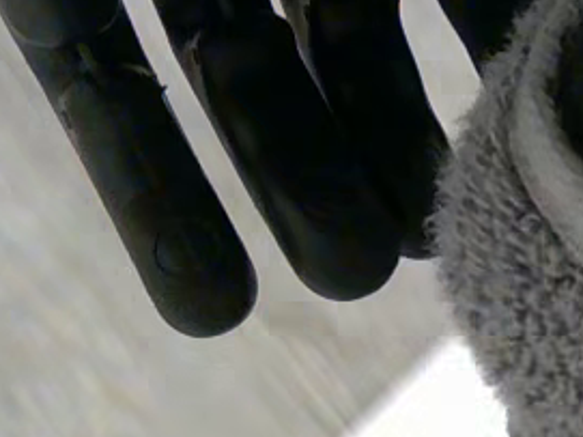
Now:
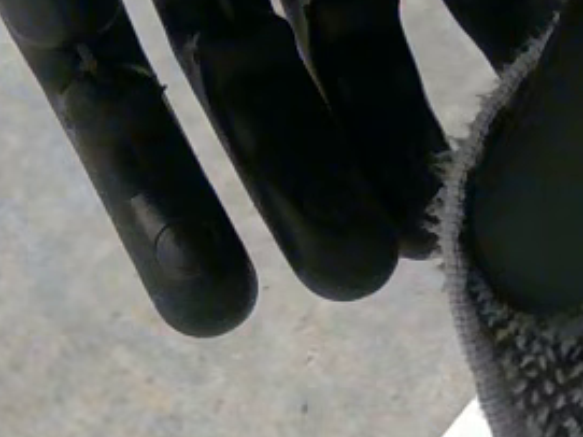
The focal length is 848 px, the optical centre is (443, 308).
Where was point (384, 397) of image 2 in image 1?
out of view
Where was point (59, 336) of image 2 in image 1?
out of view
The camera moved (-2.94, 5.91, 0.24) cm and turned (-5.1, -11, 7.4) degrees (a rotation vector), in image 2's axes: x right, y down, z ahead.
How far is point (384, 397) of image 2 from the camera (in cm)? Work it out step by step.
In image 1: out of view, so can't triangulate
Depth ≈ 68.0 cm
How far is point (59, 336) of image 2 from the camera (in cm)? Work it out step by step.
In image 1: out of view, so can't triangulate
Depth ≈ 62.7 cm
